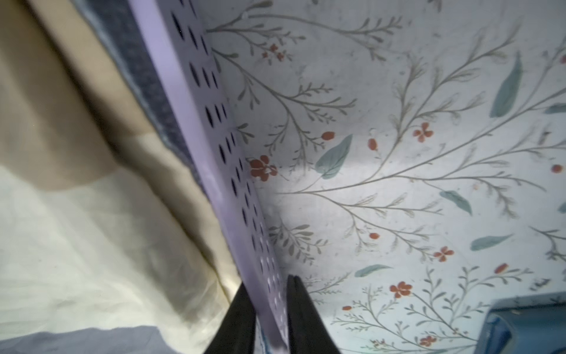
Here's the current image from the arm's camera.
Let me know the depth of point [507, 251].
17 cm.
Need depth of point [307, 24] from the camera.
11 cm.
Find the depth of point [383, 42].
12 cm.
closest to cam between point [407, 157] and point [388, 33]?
Point [388, 33].
